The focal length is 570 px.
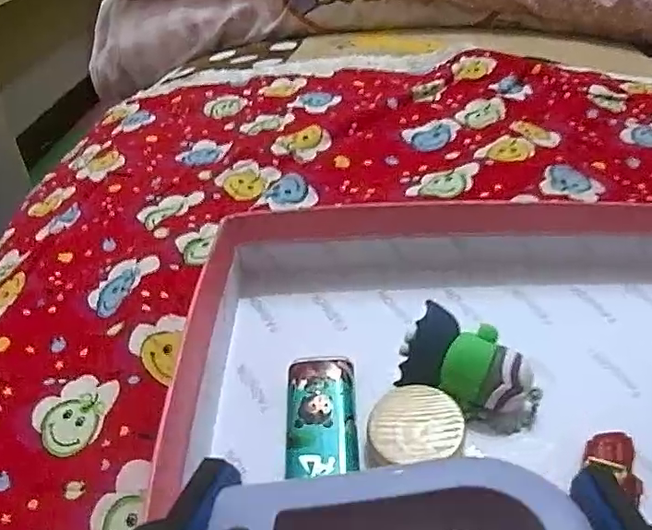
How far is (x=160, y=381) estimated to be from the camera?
203 millimetres

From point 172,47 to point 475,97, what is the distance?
1.362 feet

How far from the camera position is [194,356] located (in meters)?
0.183

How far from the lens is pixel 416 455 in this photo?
0.162 meters

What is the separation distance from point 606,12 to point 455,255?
0.506 metres

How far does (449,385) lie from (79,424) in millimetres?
138

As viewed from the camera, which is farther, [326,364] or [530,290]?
[530,290]

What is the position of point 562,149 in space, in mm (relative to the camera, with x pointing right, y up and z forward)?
(145, 75, 327)

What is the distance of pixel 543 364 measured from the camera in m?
0.192

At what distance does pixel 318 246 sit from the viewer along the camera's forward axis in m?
0.226

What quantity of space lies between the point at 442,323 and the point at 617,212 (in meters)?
0.093

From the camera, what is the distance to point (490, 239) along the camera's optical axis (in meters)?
0.219

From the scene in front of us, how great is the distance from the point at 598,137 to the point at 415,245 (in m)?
0.209

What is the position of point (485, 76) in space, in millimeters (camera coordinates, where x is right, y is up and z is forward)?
(120, 150, 413)

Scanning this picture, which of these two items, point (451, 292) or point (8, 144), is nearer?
point (451, 292)

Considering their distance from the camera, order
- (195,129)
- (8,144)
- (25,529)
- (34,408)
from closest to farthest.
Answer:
(25,529)
(34,408)
(195,129)
(8,144)

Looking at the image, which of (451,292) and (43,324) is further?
(43,324)

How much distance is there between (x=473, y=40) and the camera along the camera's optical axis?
57.1 cm

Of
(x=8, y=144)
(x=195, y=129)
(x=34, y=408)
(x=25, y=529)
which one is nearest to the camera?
(x=25, y=529)

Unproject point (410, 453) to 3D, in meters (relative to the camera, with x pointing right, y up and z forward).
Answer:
(0.025, -0.057, 0.163)

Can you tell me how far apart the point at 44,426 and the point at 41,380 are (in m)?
0.026

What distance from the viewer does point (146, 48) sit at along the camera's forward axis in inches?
25.57

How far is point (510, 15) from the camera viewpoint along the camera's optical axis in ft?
1.908
